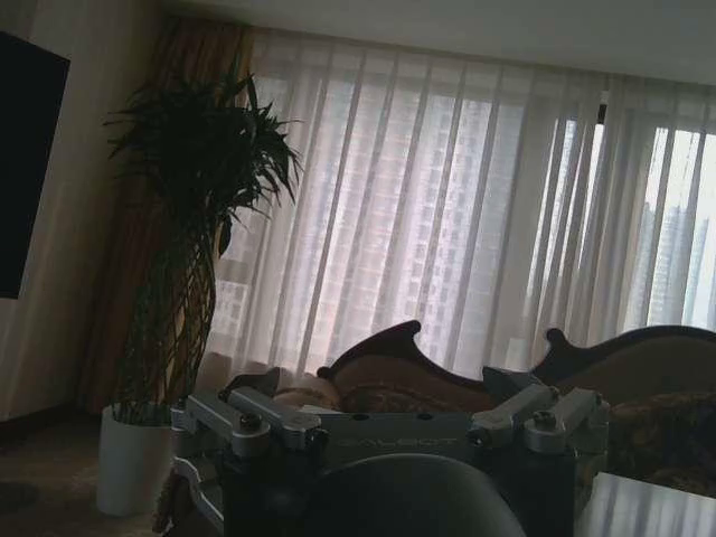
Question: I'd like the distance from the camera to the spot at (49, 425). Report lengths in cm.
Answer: Approximately 220.5cm.

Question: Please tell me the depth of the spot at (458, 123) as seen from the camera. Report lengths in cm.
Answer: 240.3cm.

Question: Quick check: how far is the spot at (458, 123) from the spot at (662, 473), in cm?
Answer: Somewhere around 183.3cm.

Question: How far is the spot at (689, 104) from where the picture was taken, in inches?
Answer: It's roughly 91.2in from the lens.

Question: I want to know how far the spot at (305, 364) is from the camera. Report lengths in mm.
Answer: The depth is 2389mm.

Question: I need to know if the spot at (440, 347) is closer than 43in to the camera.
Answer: no

